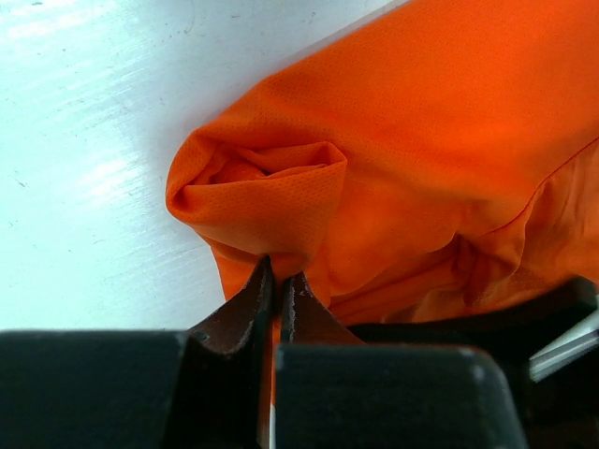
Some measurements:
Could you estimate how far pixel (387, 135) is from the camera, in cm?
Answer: 14.9 centimetres
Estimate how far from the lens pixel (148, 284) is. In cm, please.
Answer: 16.4 centimetres
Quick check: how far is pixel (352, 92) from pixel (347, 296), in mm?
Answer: 106 millimetres
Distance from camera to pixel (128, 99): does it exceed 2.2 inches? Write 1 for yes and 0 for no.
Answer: 1
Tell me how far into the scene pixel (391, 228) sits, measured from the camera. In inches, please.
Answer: 6.8 inches
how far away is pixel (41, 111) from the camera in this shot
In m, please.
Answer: 0.117 metres
